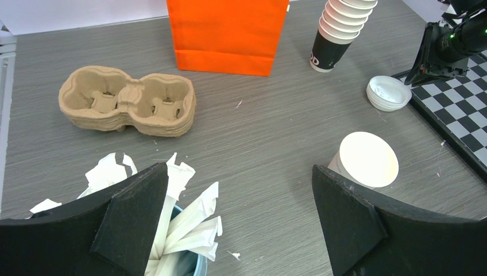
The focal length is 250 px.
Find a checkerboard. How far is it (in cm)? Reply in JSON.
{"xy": [452, 100], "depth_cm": 56.4}
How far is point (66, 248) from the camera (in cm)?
6.4
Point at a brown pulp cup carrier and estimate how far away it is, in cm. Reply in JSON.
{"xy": [108, 100], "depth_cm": 44.9}
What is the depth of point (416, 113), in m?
0.56
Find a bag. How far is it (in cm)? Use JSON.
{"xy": [225, 30], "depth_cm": 47.3}
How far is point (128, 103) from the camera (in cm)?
41.0
